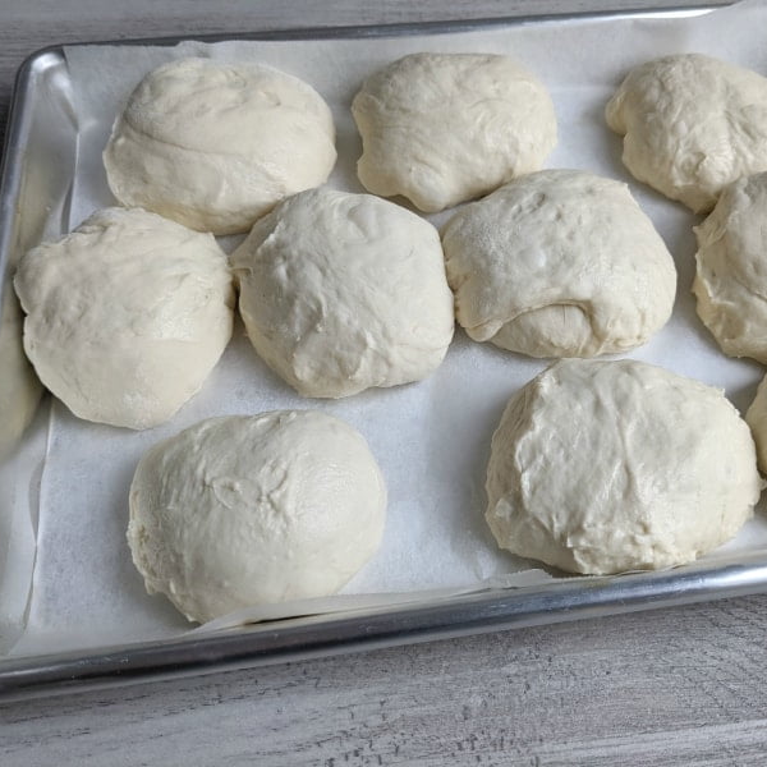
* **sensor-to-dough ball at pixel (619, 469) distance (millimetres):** 449
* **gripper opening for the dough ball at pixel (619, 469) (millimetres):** 104
